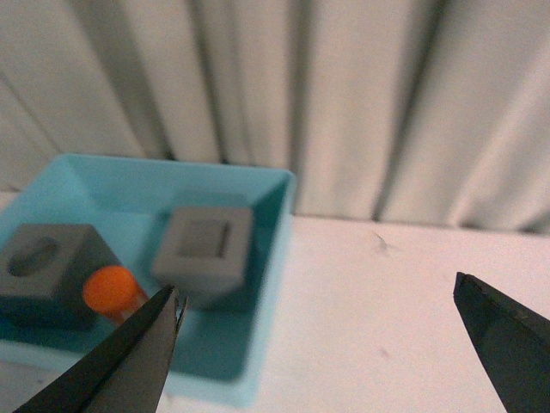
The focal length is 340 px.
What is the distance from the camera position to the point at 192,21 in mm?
303

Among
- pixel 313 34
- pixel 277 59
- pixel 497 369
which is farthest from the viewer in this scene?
pixel 277 59

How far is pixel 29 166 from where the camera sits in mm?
486

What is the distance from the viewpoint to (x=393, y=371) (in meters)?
0.341

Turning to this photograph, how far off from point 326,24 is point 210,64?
4.66 inches

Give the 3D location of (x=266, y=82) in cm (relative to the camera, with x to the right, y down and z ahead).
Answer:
(-0.8, -12.2, 32.5)

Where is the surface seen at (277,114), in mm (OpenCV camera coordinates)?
(2, -99, 354)

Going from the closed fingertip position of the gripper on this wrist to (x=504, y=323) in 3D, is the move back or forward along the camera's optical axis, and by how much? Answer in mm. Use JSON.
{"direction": "back", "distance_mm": 20}

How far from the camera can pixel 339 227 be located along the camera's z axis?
47.0 centimetres

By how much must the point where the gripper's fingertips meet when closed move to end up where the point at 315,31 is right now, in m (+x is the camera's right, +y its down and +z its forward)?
(0.026, -0.171, 0.183)

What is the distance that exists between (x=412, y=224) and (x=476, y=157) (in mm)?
136

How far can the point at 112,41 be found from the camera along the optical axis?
1.128 feet

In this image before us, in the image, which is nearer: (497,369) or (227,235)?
(497,369)

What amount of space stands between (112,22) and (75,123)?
0.140m

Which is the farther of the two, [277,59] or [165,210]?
[165,210]

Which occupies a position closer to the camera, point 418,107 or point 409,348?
point 418,107

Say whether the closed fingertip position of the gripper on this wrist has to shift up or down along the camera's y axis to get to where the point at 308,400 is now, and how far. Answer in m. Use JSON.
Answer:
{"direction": "down", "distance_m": 0.161}

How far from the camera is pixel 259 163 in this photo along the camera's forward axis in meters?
0.407

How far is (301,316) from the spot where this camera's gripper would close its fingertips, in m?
0.303

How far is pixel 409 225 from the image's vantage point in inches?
18.32

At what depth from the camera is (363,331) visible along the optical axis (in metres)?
0.371

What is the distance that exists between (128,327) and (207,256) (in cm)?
27.3

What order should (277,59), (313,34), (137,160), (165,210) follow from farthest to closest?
(165,210), (137,160), (277,59), (313,34)

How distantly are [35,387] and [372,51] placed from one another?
0.460 metres

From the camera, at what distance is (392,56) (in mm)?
304

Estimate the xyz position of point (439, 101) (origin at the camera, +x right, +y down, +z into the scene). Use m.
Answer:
(0.151, -0.100, 0.312)

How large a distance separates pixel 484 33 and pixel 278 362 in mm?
346
